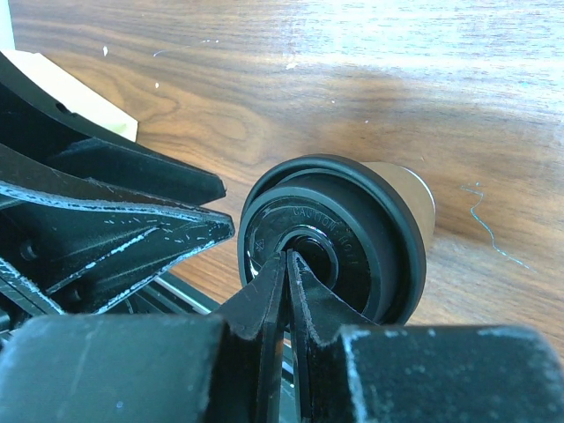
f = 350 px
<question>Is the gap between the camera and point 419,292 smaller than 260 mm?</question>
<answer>yes</answer>
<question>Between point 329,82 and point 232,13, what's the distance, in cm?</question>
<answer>around 9.7 cm</answer>
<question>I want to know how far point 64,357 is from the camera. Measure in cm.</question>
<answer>around 3.2 cm</answer>
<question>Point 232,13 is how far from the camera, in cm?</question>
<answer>around 25.4 cm</answer>
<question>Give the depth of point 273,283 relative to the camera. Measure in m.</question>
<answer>around 0.109 m</answer>
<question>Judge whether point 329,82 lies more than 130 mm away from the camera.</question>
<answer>yes</answer>
